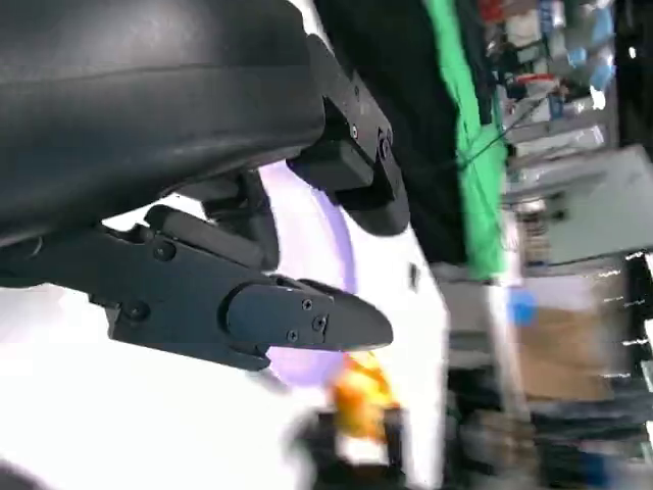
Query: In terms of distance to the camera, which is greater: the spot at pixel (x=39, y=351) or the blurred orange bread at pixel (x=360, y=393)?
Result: the blurred orange bread at pixel (x=360, y=393)
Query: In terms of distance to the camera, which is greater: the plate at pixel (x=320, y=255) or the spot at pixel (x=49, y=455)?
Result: the plate at pixel (x=320, y=255)
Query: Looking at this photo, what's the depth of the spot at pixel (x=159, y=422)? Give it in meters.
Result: roughly 0.232 meters
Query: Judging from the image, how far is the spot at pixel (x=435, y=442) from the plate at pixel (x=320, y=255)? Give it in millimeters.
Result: roughly 452 millimeters
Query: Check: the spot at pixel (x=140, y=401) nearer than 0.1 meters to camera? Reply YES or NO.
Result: NO
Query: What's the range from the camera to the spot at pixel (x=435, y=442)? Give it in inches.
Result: roughly 26.5 inches
